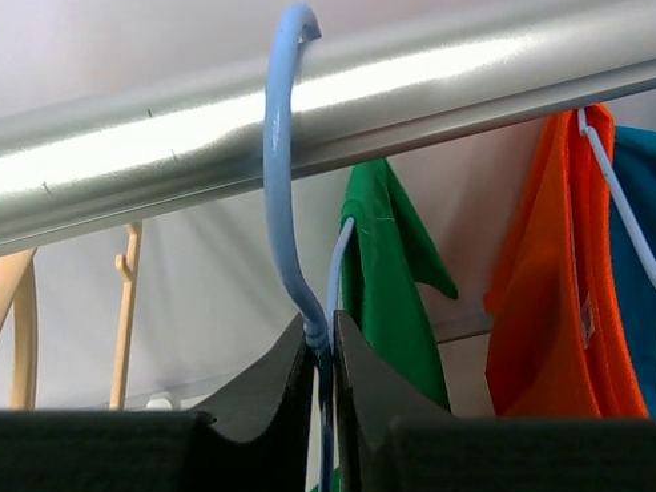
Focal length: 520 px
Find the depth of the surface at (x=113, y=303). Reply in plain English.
From the lens, the surface at (x=113, y=303) is about 46.5 cm away.
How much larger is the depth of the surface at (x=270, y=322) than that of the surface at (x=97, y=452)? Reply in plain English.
The offset in depth of the surface at (x=270, y=322) relative to the surface at (x=97, y=452) is 50.6 cm.
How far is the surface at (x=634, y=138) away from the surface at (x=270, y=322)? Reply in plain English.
Measured point to point, the surface at (x=634, y=138) and the surface at (x=270, y=322) are 36.9 cm apart.
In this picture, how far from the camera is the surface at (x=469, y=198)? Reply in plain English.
From the viewpoint of this photo, the surface at (x=469, y=198) is 43.4 cm away.
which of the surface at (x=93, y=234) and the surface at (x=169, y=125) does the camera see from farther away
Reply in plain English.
Of the surface at (x=93, y=234) and the surface at (x=169, y=125), the one farther from the camera is the surface at (x=93, y=234).
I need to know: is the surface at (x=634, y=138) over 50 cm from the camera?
No
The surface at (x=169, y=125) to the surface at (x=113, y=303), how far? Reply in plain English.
From the surface at (x=169, y=125) to the surface at (x=113, y=303) it is 39.2 cm.
